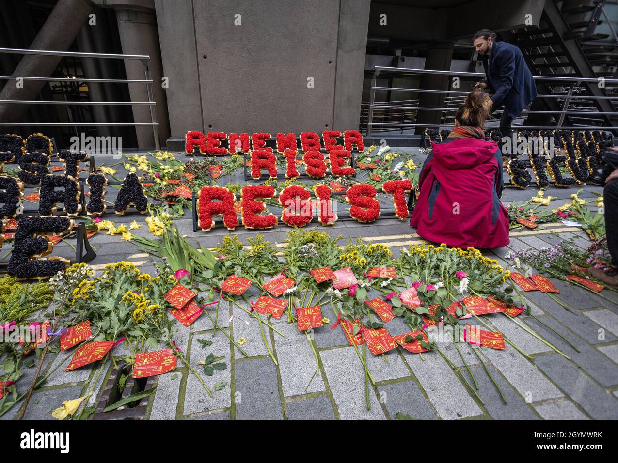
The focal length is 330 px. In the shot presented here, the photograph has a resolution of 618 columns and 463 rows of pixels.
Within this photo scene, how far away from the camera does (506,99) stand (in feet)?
19.2

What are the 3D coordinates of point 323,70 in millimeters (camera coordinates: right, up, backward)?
(330, 3631, -7474)

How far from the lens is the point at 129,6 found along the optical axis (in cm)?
692

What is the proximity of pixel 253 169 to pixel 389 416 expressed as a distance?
178 inches

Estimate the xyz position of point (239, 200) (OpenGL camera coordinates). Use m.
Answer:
(-0.99, 0.44, -4.73)

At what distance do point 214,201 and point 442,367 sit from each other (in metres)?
3.35

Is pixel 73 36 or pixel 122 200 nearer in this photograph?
pixel 122 200

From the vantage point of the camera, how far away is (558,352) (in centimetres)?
231

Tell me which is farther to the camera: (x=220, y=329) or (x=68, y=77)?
(x=68, y=77)

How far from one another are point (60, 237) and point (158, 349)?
2.33 metres

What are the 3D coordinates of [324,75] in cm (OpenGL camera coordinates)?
(36, 353, -752)

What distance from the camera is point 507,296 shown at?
2.74 meters

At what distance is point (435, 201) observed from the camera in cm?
371

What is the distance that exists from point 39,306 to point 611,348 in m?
4.23

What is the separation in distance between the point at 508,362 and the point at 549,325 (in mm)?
672

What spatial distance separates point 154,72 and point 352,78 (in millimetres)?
4531

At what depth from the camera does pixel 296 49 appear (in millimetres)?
7212

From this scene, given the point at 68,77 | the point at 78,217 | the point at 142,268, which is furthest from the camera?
the point at 68,77

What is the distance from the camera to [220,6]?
6636mm

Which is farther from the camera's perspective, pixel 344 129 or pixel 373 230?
pixel 344 129

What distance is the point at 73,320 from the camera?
239 centimetres

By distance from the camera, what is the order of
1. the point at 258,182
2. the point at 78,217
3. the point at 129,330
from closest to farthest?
the point at 129,330
the point at 78,217
the point at 258,182

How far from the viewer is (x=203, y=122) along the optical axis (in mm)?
7399
